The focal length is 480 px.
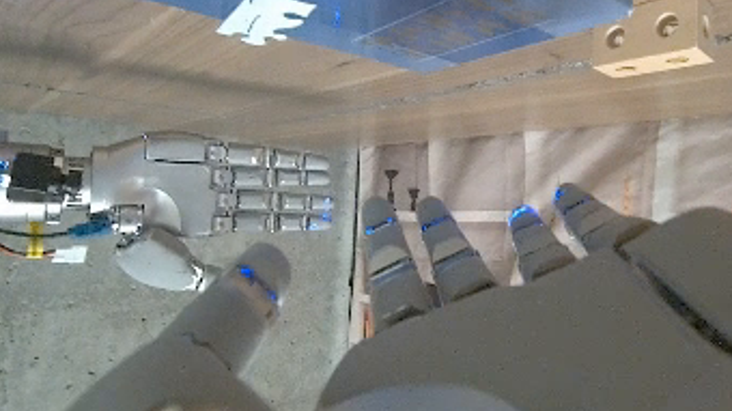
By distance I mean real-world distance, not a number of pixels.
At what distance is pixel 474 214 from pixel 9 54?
23.03 inches

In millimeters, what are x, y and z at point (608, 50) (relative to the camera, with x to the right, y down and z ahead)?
(139, -82, 251)

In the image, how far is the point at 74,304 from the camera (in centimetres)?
89.0

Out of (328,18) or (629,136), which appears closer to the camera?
(328,18)

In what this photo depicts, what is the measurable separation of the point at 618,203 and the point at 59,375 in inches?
34.69

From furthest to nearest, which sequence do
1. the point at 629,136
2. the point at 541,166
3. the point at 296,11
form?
the point at 541,166 > the point at 629,136 > the point at 296,11

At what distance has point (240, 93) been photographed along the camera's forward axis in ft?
1.87

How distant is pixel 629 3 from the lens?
0.637 ft

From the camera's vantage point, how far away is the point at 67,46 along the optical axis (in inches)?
17.42

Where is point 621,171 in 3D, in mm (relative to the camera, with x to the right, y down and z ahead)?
(327, -40, 565)

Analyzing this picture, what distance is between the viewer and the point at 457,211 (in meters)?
0.82

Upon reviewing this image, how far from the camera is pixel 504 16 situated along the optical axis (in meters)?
0.22

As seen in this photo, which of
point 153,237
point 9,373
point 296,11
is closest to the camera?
point 296,11

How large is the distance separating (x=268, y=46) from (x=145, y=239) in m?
0.18

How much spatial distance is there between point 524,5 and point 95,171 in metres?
0.38

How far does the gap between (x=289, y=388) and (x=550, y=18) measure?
1007mm

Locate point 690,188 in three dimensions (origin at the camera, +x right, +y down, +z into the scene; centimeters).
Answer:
(37.4, -1.7, 49.4)

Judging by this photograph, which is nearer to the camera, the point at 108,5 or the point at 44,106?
the point at 108,5

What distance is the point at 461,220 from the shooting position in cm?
80.9

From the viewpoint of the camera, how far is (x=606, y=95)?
43.3 centimetres

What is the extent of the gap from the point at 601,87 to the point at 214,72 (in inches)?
14.09

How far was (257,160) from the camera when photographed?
0.48 metres

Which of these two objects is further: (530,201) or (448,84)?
(530,201)
